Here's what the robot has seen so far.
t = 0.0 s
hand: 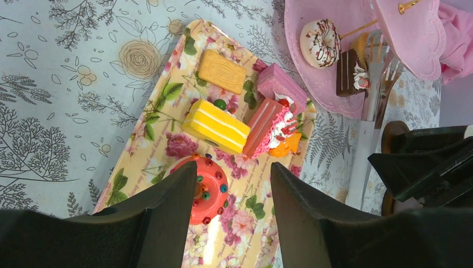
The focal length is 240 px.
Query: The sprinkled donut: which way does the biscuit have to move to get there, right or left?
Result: right
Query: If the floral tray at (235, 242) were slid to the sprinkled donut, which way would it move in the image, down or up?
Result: up
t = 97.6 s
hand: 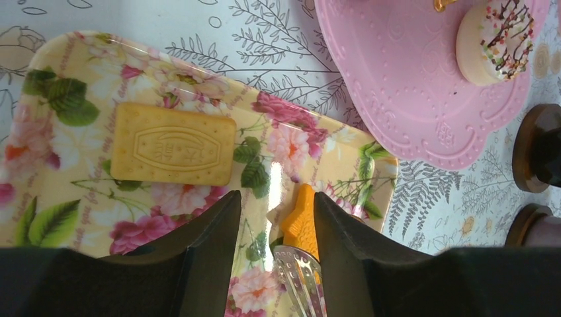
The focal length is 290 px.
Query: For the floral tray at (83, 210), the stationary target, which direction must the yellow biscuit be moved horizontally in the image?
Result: left
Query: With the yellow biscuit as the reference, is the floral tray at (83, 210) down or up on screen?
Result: down
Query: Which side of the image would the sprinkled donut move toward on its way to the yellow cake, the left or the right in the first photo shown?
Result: left
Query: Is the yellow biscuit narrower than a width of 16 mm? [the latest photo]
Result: no
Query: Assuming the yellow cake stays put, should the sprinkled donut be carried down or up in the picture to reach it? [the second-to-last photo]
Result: down
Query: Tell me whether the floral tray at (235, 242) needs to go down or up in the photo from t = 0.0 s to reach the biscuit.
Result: up
